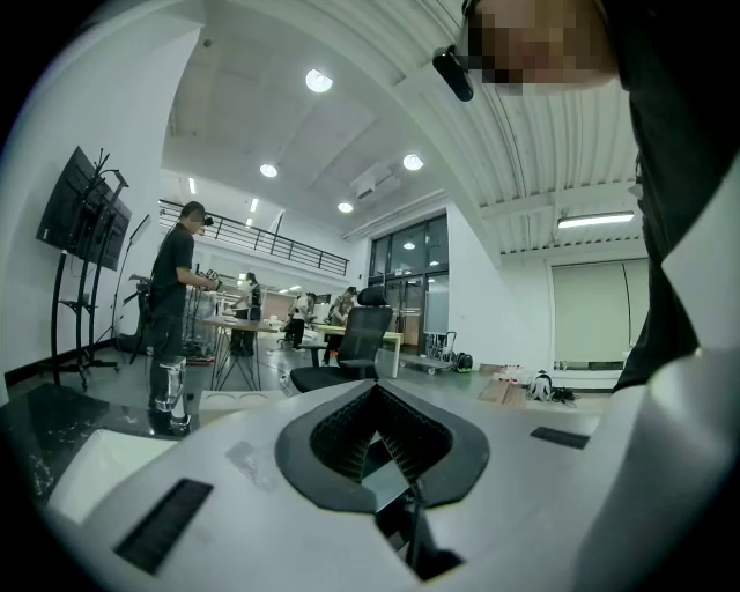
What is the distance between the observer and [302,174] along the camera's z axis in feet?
14.970

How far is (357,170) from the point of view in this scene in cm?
443.6

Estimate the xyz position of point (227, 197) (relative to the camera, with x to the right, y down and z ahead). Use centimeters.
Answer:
(-473.0, -319.4, 421.4)

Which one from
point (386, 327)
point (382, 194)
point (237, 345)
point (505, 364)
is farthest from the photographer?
point (382, 194)

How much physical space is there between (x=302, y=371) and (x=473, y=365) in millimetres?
3647

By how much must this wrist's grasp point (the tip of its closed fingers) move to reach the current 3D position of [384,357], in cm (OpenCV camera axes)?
(24.7, 146.8, 404.7)

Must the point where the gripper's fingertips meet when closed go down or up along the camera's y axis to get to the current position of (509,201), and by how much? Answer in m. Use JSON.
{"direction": "up", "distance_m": 1.283}

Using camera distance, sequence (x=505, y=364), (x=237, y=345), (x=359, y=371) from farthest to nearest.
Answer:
(x=505, y=364) → (x=237, y=345) → (x=359, y=371)

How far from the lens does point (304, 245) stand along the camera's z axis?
5.523m

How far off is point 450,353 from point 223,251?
20.441ft

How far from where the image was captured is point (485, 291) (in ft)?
11.513

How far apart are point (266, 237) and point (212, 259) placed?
5.733 ft

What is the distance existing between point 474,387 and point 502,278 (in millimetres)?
2376

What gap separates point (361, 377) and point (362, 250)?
5572 millimetres

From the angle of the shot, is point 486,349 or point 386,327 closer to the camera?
point 386,327

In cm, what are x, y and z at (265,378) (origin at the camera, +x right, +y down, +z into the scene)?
(-134.7, 102.7, 185.2)

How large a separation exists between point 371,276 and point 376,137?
420.4 centimetres

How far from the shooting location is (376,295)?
1460 mm

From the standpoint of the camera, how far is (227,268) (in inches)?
163.58

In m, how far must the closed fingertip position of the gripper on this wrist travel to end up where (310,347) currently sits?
1.355

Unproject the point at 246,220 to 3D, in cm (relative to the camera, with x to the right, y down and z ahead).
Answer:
(-430.9, -257.3, 490.6)

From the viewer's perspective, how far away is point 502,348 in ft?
10.148

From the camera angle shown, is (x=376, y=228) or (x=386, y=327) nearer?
(x=386, y=327)

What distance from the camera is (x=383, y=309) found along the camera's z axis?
136.3 centimetres

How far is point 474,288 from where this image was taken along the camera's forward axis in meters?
3.669

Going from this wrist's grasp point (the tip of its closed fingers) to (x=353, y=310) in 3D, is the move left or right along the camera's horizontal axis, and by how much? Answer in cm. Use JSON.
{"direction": "left", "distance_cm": 19.8}

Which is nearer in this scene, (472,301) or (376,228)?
(472,301)
